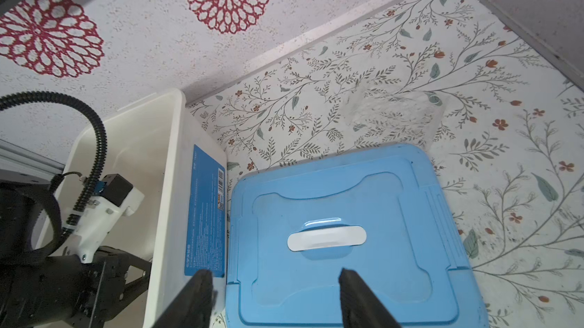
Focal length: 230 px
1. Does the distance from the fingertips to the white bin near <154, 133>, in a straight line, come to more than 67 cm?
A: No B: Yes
A
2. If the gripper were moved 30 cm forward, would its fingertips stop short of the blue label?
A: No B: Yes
A
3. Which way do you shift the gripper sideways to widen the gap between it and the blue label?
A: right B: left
A
